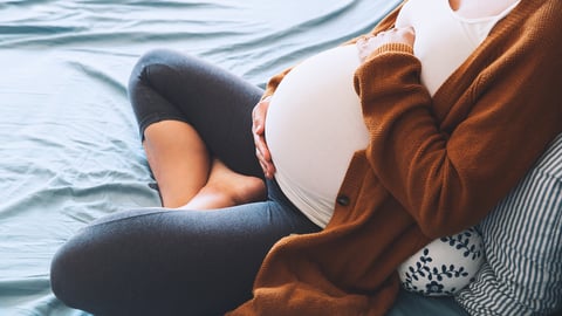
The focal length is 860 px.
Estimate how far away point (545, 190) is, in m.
1.589
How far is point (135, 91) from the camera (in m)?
2.185
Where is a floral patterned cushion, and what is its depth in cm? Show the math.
Pixel: (444, 265)
Endpoints: (403, 286), (482, 246)
Size in pixels = sqrt((482 - 403)^2 + (286 - 246)^2) = 89 px
Physical size ≈ 18.0 cm
Depth = focal length * physical size / size in pixels = 860 * 18.0 / 89 = 173.9 cm
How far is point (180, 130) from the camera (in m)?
2.137
